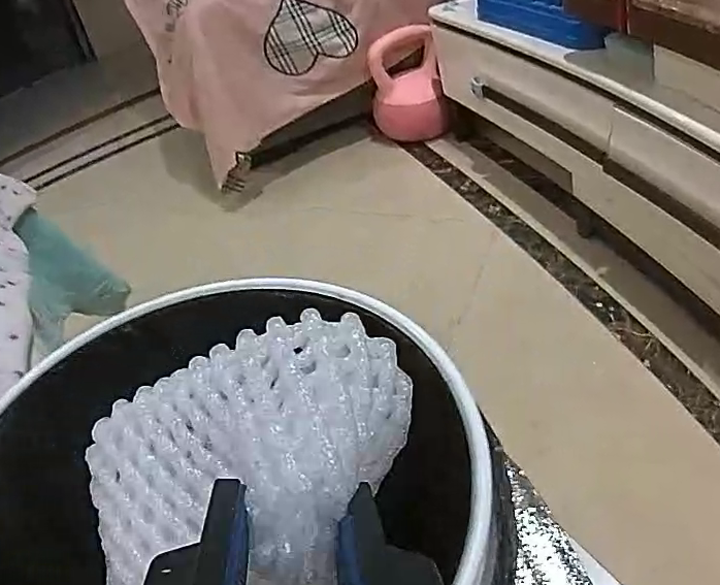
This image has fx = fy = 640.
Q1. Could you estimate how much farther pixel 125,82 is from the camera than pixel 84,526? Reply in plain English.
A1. About 238.3 cm.

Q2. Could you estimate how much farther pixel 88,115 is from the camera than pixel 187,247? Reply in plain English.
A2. About 105.8 cm.

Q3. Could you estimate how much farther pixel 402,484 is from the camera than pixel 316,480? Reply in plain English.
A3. About 8.4 cm.

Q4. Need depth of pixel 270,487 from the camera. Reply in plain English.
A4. Somewhere near 12.3 cm.

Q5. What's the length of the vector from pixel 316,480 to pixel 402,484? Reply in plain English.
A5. Roughly 9.1 cm.

